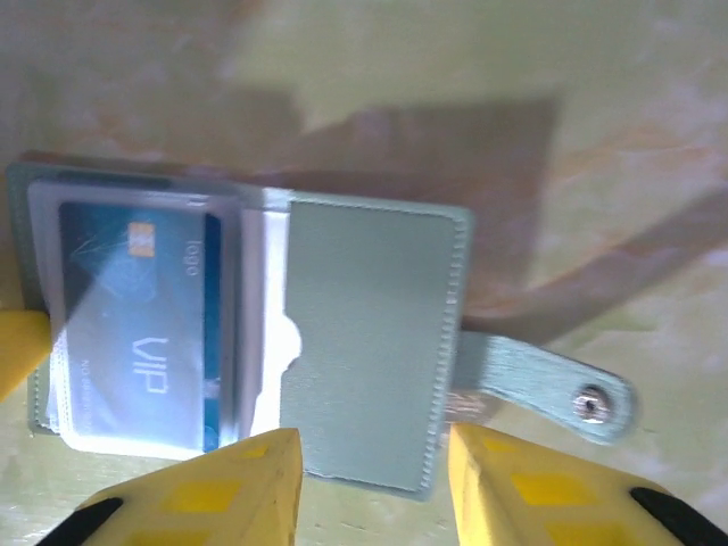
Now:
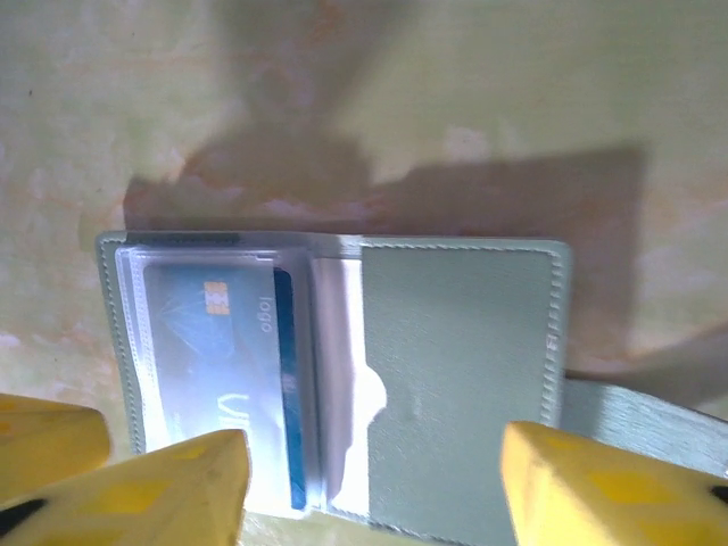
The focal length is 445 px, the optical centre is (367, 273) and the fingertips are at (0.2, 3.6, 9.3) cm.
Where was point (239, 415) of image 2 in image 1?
[155, 360]
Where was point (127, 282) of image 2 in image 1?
[40, 219]
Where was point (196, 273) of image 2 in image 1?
[120, 213]
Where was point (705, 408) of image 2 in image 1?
[561, 346]
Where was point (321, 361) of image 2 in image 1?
[241, 307]
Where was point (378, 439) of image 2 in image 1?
[290, 386]
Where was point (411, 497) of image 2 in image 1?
[318, 441]
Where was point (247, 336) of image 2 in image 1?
[171, 279]
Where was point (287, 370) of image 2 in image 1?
[210, 316]
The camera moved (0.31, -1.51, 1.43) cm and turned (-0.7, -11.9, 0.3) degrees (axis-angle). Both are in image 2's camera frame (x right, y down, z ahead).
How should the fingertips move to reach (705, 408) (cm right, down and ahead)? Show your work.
Match in image 1: (561, 346)
Lens distortion: small
Without the rotation = (561, 346) rotated by (0.7, 11.9, -0.3) degrees = (684, 348)
Parallax in y = 348 - 408 = -60 px
Pixels from centre = 348 - 273 = 75 px
Depth = (focal length * move down - pixels from centre * move ahead) / parallax = (445 * (-1.51) - 75 * 1.43) / (-60) = (-671.95 - 107.25) / (-60) = -779.2 / (-60) = 13.0 cm
Right of the camera ~ 10.1 cm
Down from the camera ~ 4.0 cm
Offset = (right, down, depth) - fingertips = (10.1, 4.0, 13.0) - (0.2, 3.6, 9.3) = (9.9, 0.4, 3.7) cm
Between the fingers? no
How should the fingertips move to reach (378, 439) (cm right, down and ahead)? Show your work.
Match in image 1: (290, 386)
Lens distortion: small
Without the rotation = (290, 386) rotated by (0.7, 11.9, -0.3) degrees = (384, 379)
Parallax in y = 379 - 439 = -60 px
Pixels from centre = 379 - 273 = 106 px
Depth = (focal length * move down - pixels from centre * move ahead) / parallax = (445 * (-1.51) - 106 * 1.43) / (-60) = (-671.95 - 151.58) / (-60) = -823.53 / (-60) = 13.7 cm
Right of the camera = (x - centre x) * depth / focal length = (378 - 367) * 13.7 / 445 = 0.3 cm
Down from the camera = (y - centre y) * depth / focal length = (439 - 273) * 13.7 / 445 = 5.1 cm
Offset = (right, down, depth) - fingertips = (0.3, 5.1, 13.7) - (0.2, 3.6, 9.3) = (0.1, 1.5, 4.4) cm
Between the fingers? no
